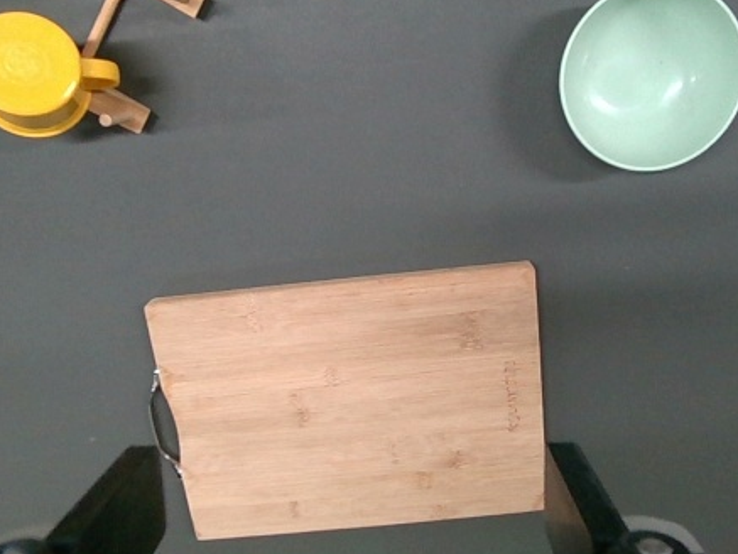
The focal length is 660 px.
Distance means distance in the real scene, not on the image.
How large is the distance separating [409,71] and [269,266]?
19.9cm

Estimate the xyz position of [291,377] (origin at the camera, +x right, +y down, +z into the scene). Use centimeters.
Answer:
(-6.7, 8.6, 57.8)

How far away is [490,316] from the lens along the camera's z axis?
0.552 metres

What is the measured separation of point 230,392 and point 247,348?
45 mm

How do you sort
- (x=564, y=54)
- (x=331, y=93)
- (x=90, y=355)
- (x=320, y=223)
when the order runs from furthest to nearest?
1. (x=90, y=355)
2. (x=320, y=223)
3. (x=331, y=93)
4. (x=564, y=54)

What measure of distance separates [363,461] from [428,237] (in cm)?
21.4

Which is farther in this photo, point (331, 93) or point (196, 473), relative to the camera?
point (196, 473)

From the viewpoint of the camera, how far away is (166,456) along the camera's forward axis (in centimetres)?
61.9

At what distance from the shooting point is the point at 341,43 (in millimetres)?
502

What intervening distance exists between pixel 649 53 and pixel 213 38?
1.106 ft

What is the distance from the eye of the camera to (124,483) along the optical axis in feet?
0.444

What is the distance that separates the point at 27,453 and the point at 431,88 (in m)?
0.496

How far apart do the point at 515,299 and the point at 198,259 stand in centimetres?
27.1

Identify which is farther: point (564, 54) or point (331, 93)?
point (331, 93)

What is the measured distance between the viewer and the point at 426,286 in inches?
21.50

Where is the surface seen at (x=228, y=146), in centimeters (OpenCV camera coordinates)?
(-11.3, -10.7, 53.1)

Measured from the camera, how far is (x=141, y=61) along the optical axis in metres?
0.513

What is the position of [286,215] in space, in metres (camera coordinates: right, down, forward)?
(-0.068, -0.052, 0.547)

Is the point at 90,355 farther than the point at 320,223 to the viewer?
Yes

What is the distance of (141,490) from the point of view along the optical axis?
143 millimetres

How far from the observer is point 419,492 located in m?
0.611

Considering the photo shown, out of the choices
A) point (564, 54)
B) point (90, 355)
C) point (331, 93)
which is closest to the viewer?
point (564, 54)

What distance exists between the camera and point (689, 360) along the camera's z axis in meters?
0.572
